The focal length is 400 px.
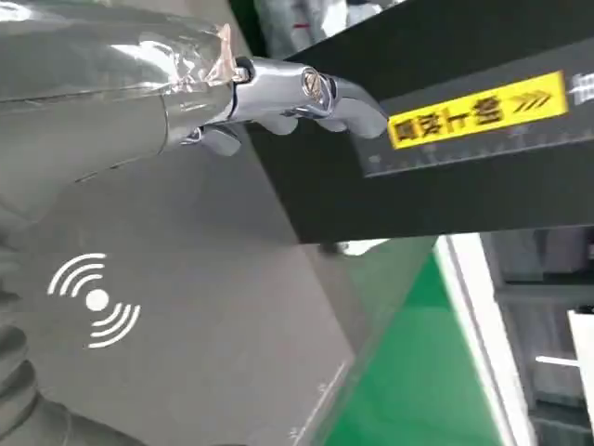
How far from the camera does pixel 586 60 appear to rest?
17.7 centimetres

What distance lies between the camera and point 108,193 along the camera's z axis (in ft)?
0.755

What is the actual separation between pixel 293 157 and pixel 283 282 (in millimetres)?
104

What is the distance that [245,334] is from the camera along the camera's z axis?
297mm

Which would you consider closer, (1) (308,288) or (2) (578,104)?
(2) (578,104)

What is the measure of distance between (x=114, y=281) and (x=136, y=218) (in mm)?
40

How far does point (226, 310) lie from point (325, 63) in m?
0.181

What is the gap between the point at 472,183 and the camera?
23.4 cm

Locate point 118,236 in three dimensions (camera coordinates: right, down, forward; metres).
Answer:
(-0.106, 0.008, 0.233)

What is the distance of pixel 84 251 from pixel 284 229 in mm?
161

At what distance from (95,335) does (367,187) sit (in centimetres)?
19.2

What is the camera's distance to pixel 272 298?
32.3 cm

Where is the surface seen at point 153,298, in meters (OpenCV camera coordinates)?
(-0.089, 0.047, 0.245)

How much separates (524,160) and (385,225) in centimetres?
9.9

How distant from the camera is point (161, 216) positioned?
25.6 centimetres

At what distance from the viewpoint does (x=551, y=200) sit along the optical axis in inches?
8.44

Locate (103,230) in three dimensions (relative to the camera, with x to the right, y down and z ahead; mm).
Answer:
(-112, 5, 226)

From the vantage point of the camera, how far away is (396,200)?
0.268 meters

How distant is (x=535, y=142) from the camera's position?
0.671 ft

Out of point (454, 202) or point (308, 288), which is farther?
point (308, 288)

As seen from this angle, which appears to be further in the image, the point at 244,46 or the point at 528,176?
the point at 244,46
